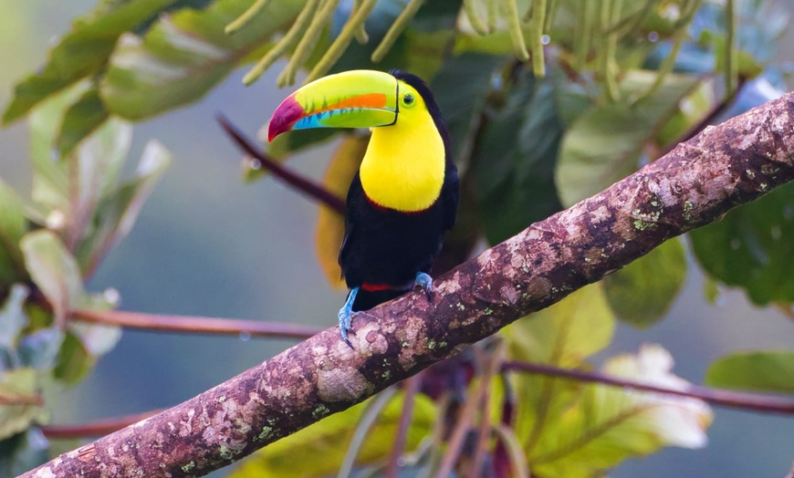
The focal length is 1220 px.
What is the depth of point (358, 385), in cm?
99.0
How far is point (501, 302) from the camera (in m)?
0.95
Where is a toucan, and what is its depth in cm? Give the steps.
Location: (383, 179)
Endpoints: (364, 72), (402, 291)
Span in pixels = sqrt((402 - 364)**2 + (291 - 72)**2) = 222 px
Physical span ~ 19.9 cm
Depth = focal length * physical span / span in pixels = 1220 * 19.9 / 222 = 109.4 cm
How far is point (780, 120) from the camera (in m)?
0.89
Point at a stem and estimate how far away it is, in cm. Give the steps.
Location: (193, 325)
Endpoints: (71, 316), (318, 332)
Span in pixels = sqrt((318 - 71)**2 + (332 - 316)**2) = 248 px
Physical span ~ 29.0 cm
Depth = focal length * physical span / span in pixels = 1220 * 29.0 / 248 = 142.7 cm
